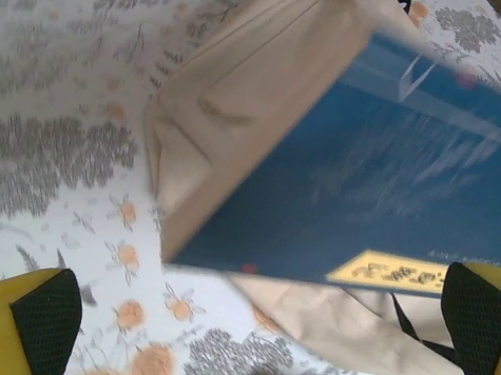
[INFO] TCP to the bag at <307, 22> along tool axis: 14.0 inches
[INFO] the bag at <307, 22> side relative to gripper (left/right): Right
